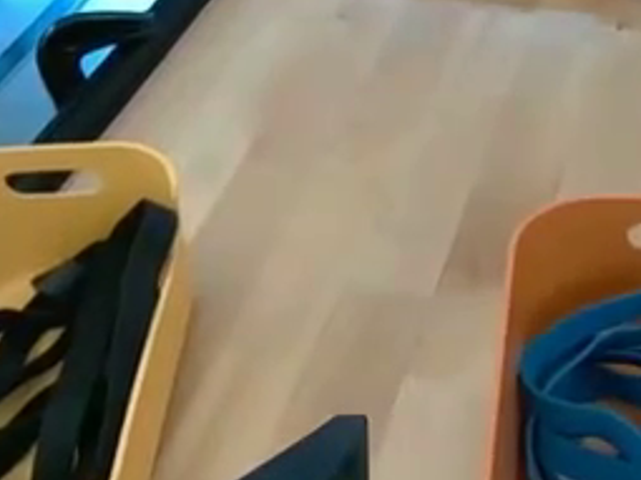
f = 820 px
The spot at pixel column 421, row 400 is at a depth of 14.4 inches.
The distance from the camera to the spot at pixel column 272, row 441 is 14.4 inches.
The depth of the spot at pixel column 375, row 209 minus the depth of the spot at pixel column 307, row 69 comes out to -3.9 inches.
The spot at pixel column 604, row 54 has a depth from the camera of 20.3 inches.
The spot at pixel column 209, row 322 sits 16.5 inches from the camera.
